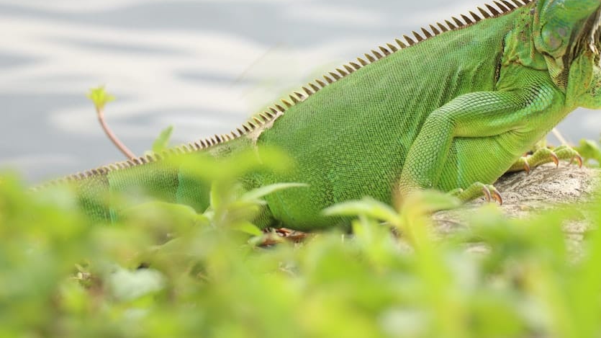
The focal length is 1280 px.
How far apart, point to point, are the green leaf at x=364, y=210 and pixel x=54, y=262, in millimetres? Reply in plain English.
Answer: The Euclidean distance from the green leaf at x=364, y=210 to pixel x=54, y=262 measures 211 mm.
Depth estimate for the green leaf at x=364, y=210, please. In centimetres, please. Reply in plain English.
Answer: The green leaf at x=364, y=210 appears at a camera distance of 84.2 cm.
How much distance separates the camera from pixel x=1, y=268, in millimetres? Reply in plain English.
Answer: In camera coordinates, pixel x=1, y=268 has a depth of 735 mm.
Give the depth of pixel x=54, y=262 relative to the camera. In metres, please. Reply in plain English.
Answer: In camera coordinates, pixel x=54, y=262 has a depth of 0.729 m.
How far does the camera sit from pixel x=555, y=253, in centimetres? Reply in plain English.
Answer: Looking through the camera, pixel x=555, y=253 is about 72.5 cm away.
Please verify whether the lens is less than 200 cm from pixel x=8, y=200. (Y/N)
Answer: Y
